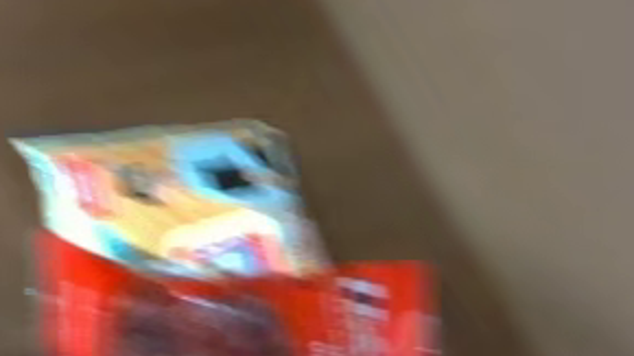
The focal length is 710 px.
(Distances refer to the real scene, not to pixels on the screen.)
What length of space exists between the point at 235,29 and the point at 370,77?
0.093 m

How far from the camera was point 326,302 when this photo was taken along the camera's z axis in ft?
1.067

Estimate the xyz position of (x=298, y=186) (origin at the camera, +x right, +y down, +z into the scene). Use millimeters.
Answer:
(-12, 5, 394)

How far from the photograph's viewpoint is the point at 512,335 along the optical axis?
42.3 centimetres

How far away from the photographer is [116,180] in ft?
1.001

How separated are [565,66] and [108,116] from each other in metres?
0.227

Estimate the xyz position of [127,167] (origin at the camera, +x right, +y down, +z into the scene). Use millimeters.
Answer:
(-85, -5, 310)

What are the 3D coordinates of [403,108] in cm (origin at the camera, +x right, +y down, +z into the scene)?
(5.1, -4.2, 45.0)

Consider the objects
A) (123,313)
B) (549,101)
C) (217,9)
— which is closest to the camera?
(123,313)

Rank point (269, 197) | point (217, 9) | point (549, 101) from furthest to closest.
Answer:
point (217, 9) → point (549, 101) → point (269, 197)

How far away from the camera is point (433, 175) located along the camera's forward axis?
44.4 centimetres

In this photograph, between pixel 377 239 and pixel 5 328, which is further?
pixel 377 239

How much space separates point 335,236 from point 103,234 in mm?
143

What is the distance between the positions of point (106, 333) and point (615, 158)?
9.87 inches

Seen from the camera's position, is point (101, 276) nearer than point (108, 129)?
Yes

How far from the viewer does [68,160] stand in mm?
301

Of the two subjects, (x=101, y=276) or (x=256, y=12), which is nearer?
(x=101, y=276)

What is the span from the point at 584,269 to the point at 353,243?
119mm

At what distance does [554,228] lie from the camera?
392 millimetres

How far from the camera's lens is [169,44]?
39.3 cm

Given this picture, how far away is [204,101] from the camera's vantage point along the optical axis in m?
0.388

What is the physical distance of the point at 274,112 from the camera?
16.12 inches

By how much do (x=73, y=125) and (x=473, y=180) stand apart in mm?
227
